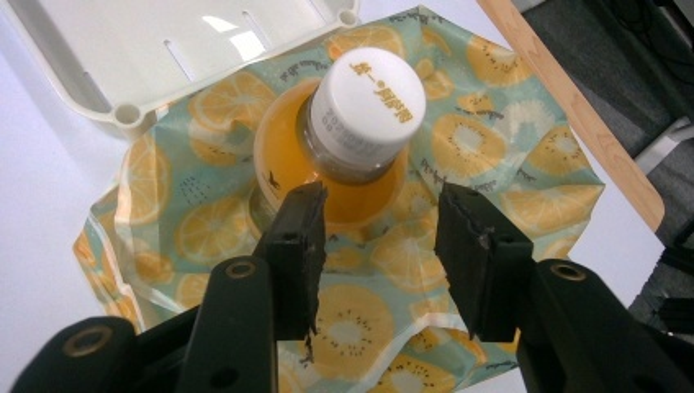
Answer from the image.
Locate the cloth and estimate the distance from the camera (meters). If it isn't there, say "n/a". (491, 154), 0.219m
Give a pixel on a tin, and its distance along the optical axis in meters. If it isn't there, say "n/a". n/a
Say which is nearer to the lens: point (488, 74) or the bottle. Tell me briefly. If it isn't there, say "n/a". Measured from the camera, the closer of point (488, 74) and the bottle is the bottle.
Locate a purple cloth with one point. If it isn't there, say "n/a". n/a
